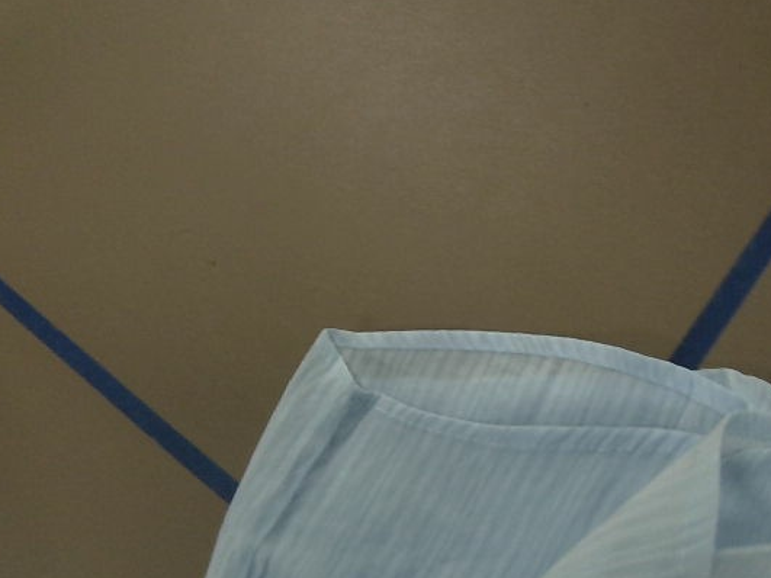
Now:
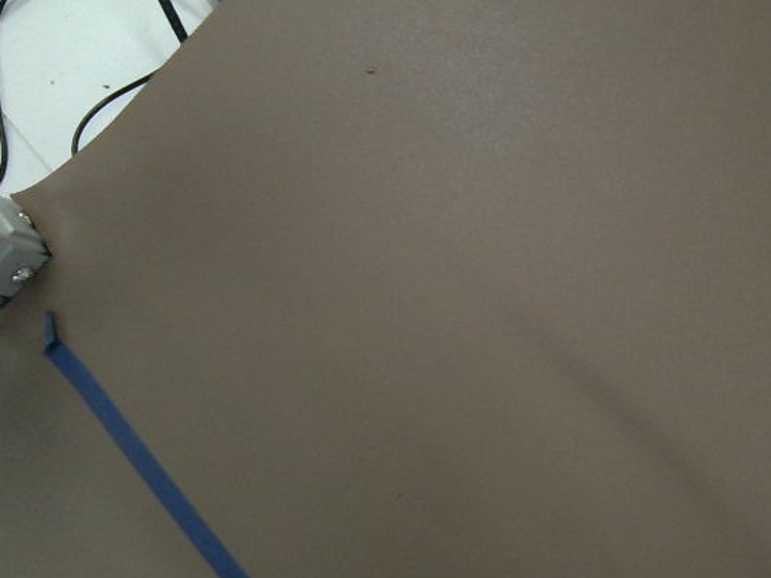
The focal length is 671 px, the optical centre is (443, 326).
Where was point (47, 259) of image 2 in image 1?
out of view
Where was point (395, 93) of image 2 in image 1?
out of view
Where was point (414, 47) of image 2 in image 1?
out of view
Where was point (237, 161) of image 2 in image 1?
[83, 37]
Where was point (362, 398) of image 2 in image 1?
[218, 216]
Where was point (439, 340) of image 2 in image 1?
[278, 146]
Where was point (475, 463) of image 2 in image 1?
[325, 247]
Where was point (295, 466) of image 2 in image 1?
[167, 292]
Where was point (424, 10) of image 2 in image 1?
out of view
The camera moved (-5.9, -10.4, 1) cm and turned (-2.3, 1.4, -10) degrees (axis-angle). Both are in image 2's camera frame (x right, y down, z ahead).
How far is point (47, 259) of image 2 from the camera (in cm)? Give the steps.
In image 1: out of view, so can't triangulate
Depth ≈ 30.6 cm
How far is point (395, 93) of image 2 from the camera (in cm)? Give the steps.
In image 1: out of view, so can't triangulate
Depth ≈ 28.4 cm
